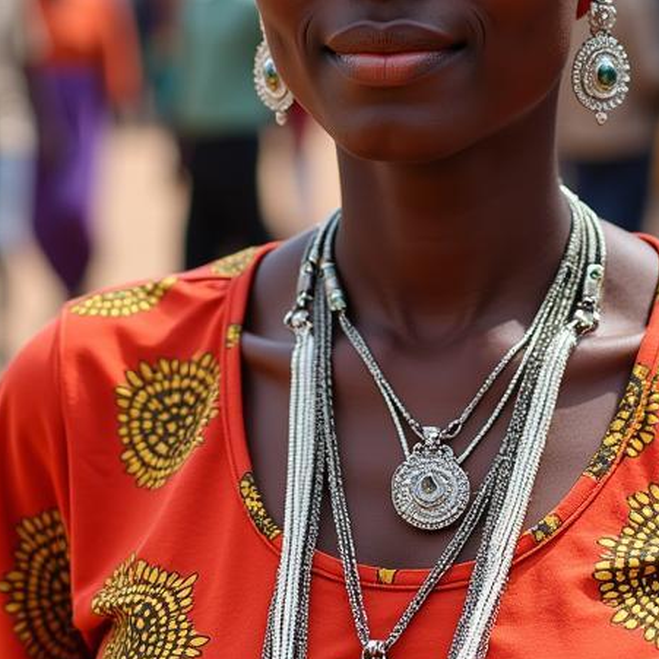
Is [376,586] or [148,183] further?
[148,183]

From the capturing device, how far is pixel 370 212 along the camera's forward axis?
78.9 inches

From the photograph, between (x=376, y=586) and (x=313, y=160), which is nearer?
(x=376, y=586)

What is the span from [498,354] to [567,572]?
10.2 inches

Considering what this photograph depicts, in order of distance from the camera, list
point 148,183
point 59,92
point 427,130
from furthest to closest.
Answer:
point 148,183, point 59,92, point 427,130

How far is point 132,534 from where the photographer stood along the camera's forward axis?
75.4 inches

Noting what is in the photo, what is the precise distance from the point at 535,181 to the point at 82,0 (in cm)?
887

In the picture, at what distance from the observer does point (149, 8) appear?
21020 mm

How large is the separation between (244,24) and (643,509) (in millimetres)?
6786

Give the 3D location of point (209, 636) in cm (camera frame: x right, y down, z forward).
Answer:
(-10, 27, 182)

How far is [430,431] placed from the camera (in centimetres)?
193

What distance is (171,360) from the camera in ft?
6.60

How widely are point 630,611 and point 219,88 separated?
690cm

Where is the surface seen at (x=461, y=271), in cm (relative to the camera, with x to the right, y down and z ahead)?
(13, -6, 197)

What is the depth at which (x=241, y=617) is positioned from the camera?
1831 mm

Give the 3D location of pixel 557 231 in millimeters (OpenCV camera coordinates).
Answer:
(223, -95, 2018)

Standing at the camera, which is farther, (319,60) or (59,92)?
(59,92)

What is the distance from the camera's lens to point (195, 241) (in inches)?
343

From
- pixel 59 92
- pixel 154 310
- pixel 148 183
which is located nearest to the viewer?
pixel 154 310

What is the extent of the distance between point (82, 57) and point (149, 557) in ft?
28.8

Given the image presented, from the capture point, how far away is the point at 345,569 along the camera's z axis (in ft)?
6.01

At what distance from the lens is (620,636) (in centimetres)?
174

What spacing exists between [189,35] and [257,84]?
666 cm
